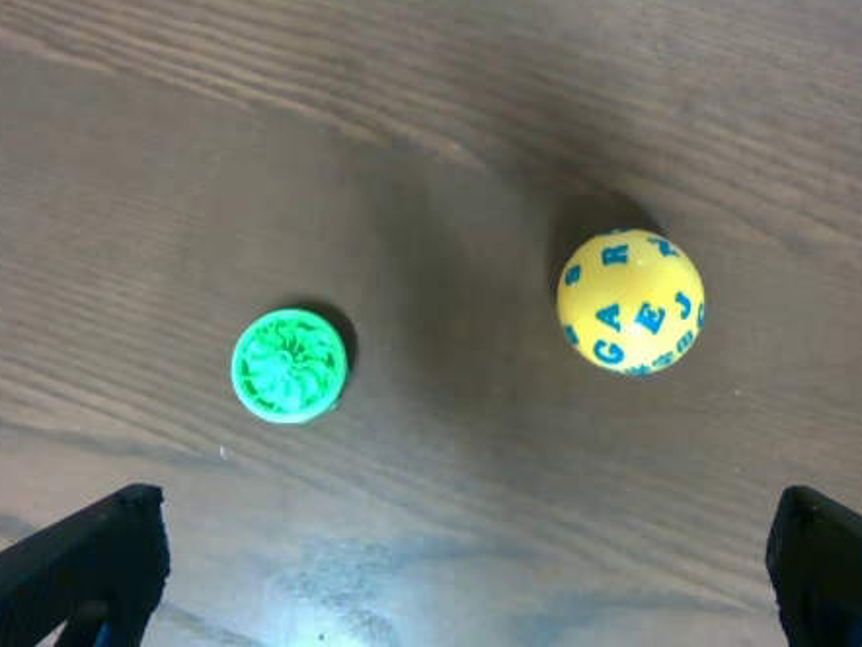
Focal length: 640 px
* **the green disc toy depth (centimeters):** 28.6
* **the yellow lettered ball est. width (centimeters):** 6.2
* **the green disc toy real width (centimeters):** 5.2
